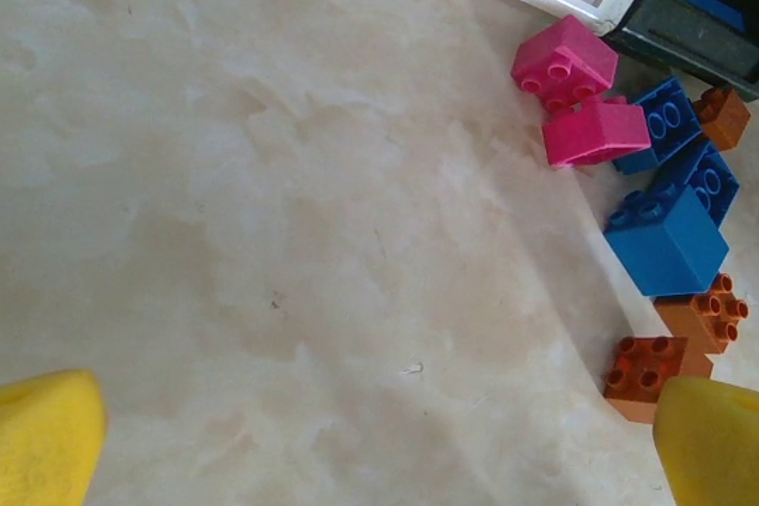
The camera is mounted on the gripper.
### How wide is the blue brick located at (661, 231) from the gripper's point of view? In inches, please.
1.7 inches

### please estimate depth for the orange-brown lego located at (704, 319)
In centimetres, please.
25.6 centimetres

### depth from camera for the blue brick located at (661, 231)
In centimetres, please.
23.8 centimetres

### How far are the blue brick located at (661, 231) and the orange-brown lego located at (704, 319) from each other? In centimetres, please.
5.4 centimetres

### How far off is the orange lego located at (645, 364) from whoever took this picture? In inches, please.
9.2 inches

